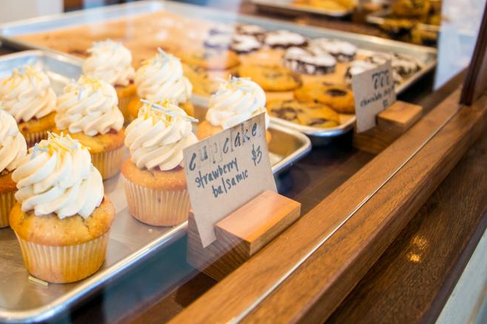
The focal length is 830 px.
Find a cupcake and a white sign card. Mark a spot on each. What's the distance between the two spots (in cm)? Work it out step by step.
Cupcake: pixel (61, 211), depth ≈ 55.2 cm
White sign card: pixel (227, 173), depth ≈ 54.0 cm
Offset in the image plane ≈ 11.4 cm
Depth offset = 55.2 − 54.0 = 1.2 cm
Straight-line distance = √(offset in the image plane² + depth offset²) = √(11.4² + 1.2²) = 11.5 cm
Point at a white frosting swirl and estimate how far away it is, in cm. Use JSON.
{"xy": [58, 179], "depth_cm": 54.7}
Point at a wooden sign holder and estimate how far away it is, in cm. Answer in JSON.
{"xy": [242, 234], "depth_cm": 52.0}
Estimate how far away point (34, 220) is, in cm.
55.4
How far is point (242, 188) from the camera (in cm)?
55.3
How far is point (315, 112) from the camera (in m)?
0.817
